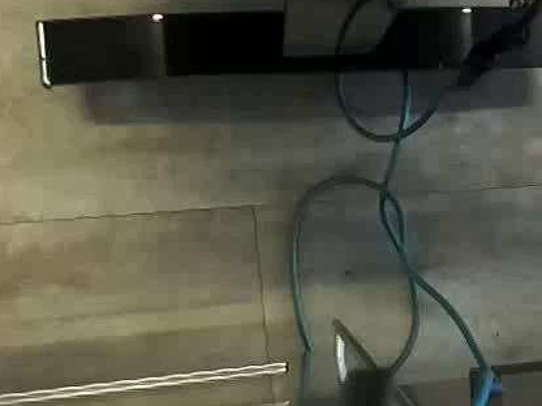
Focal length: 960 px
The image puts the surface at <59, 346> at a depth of 1.25 meters.
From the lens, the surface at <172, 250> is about 1.25 meters away.
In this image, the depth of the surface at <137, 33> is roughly 1.22 meters.
